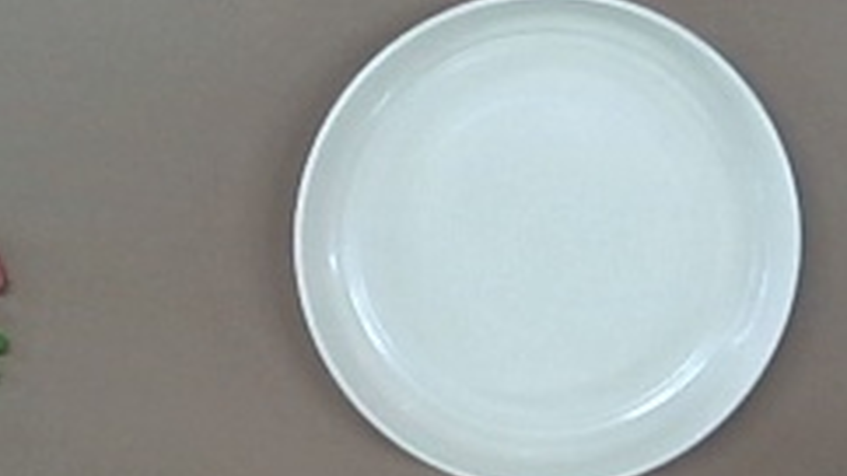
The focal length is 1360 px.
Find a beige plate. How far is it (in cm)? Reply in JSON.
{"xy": [551, 239], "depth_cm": 55.1}
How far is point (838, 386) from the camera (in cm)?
56.6
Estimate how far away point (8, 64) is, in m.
0.545
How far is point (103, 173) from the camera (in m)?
0.554
